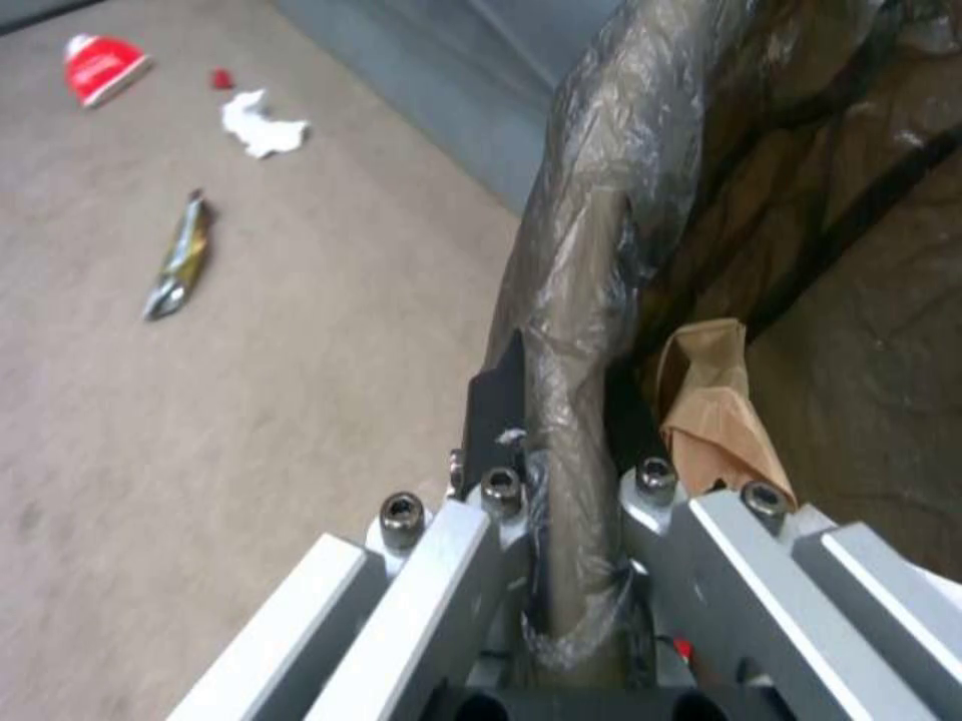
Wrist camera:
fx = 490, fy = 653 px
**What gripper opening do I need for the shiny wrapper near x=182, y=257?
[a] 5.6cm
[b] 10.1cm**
[a]

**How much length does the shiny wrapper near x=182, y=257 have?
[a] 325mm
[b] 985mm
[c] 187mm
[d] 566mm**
[c]

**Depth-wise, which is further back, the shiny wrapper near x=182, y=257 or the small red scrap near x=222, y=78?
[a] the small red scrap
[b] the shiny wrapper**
[a]

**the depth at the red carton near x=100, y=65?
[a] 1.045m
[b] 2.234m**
[a]

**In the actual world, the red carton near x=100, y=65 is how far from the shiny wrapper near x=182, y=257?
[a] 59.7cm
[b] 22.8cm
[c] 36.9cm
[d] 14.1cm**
[a]

